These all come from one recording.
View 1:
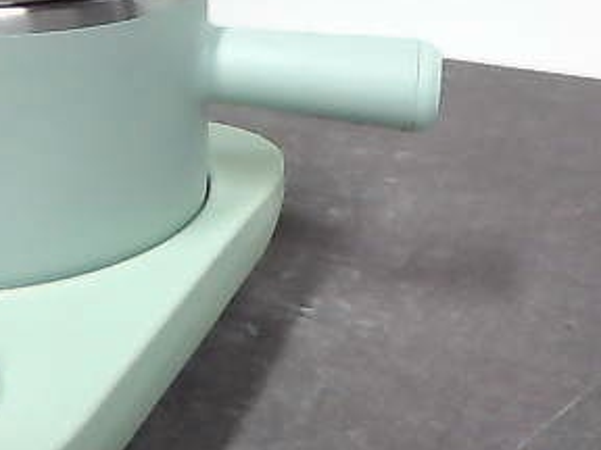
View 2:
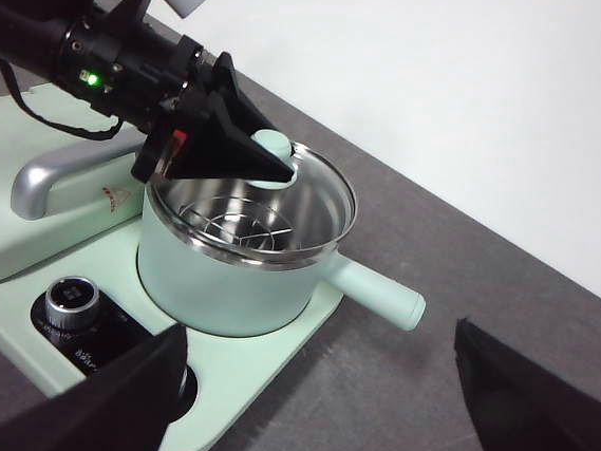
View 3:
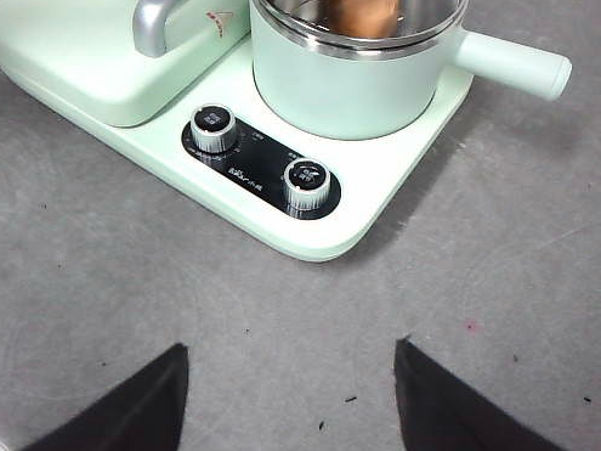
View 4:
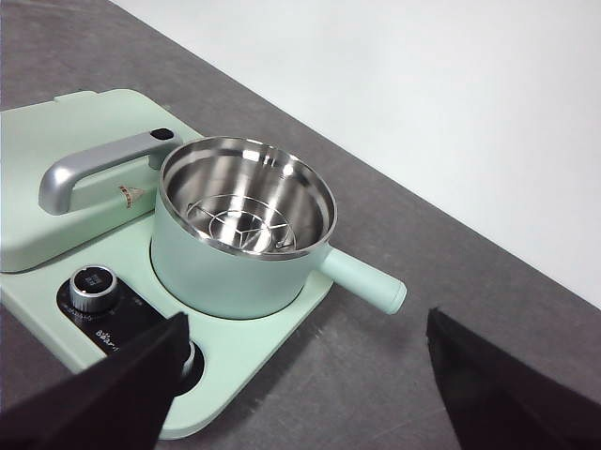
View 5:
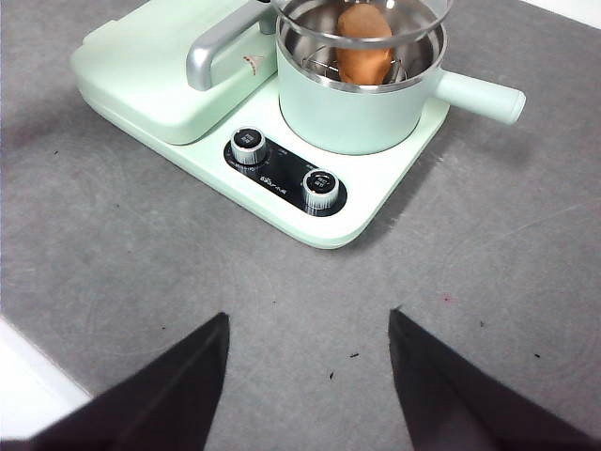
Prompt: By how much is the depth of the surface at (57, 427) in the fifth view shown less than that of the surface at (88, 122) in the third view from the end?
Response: 36.4 cm

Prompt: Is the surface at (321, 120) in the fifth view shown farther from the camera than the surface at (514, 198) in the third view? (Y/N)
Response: N

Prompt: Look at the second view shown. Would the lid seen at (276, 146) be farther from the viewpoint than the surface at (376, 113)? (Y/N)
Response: N

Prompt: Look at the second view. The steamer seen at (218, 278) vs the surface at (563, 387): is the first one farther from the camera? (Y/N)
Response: Y

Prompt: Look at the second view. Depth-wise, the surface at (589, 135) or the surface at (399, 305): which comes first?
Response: The surface at (399, 305)

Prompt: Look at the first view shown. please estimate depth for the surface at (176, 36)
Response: Roughly 30.9 cm

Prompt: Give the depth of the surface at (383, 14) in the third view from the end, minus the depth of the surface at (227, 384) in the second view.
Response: 5.3 cm

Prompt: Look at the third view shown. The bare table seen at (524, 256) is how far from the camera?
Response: Roughly 44.3 cm

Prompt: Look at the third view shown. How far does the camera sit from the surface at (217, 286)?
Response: Roughly 41.5 cm

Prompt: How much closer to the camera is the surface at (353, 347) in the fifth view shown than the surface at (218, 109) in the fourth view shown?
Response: 34.6 cm

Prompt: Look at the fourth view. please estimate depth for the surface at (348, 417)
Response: Roughly 39.6 cm

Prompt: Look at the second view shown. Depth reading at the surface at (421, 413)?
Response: Roughly 43.8 cm

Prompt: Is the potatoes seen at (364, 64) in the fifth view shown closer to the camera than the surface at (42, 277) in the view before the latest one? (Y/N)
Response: N

